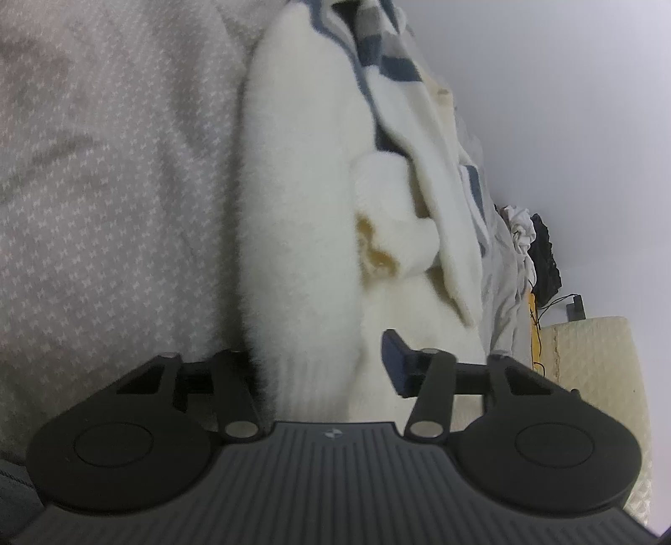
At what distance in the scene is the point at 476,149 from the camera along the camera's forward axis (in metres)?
0.737

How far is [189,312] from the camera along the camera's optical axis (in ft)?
0.408

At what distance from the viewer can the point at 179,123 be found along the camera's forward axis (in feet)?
0.423

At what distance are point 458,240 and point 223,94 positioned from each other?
0.300 metres

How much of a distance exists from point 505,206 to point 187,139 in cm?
144.2

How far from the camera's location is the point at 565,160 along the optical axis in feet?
3.397

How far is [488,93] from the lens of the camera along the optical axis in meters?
1.032

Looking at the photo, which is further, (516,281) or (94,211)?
(516,281)

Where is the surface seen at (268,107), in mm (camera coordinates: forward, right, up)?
(143, -35, 80)

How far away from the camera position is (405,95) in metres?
0.340

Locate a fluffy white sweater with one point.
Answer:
[302,201]

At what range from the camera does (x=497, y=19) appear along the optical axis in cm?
81.2

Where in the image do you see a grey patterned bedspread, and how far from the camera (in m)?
[105, 188], 0.100 m

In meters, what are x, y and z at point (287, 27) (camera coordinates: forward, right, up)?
(0.161, -0.033, 0.157)

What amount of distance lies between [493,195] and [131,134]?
144.6 cm

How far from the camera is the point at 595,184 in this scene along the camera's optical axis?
101.7 cm

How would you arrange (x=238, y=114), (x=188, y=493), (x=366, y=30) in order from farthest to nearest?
(x=366, y=30), (x=238, y=114), (x=188, y=493)

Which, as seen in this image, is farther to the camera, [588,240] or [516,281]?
[588,240]
